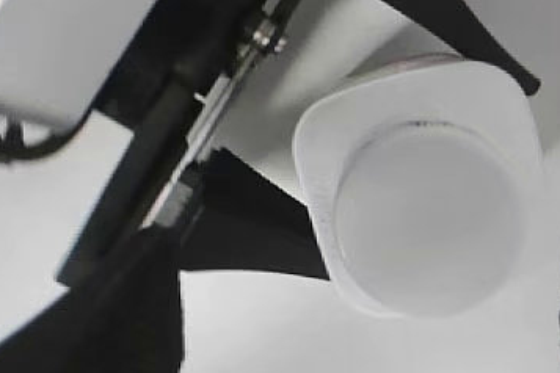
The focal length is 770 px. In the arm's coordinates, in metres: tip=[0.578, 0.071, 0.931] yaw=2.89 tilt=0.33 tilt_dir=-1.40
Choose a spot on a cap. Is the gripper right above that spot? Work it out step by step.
Cap: pixel (427, 217)
Spot straight below the gripper: (396, 227)
Error right in the image ≈ 0.006 m
Error up in the image ≈ 0.002 m
Image right, in the arm's axes = (cos(yaw), sin(yaw)) = (cos(2.89), sin(2.89)) = (-0.969, 0.249)
Image up, in the arm's axes = (-sin(yaw), cos(yaw)) = (-0.249, -0.969)
Move = error right × image right + error up × image up = 0.006 × (-0.969, 0.249) + 0.002 × (-0.249, -0.969) = (-0.006, 0.000) m
Goal = tip + move = (0.578, 0.071) + (-0.006, 0.000) = (0.572, 0.071) m
Distance to move = √((-0.006)² + 0.000²) = 0.006 m
Lined up (within 0.02 m)? 0.006 < 0.02, so yes
